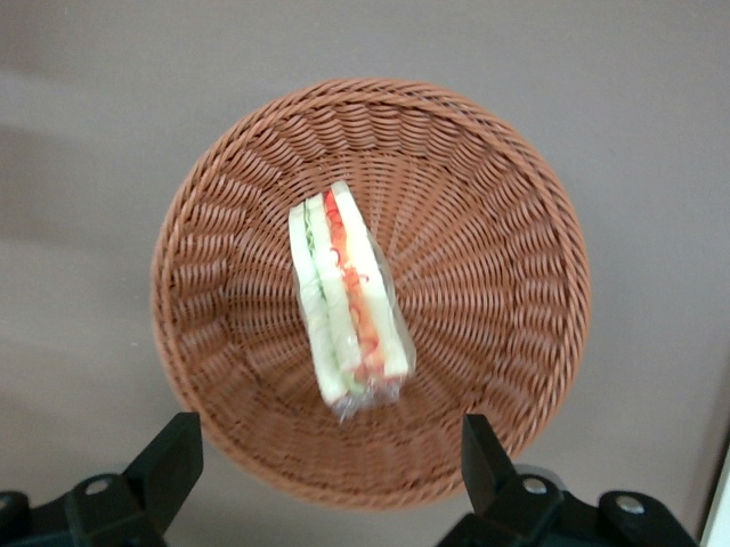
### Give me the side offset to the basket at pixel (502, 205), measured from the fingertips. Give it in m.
About 0.11 meters right, I think.

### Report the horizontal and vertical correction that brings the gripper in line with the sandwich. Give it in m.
It needs 0.00 meters right and 0.03 meters up.

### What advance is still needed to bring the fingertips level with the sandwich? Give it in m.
Looks like 0.09 meters.

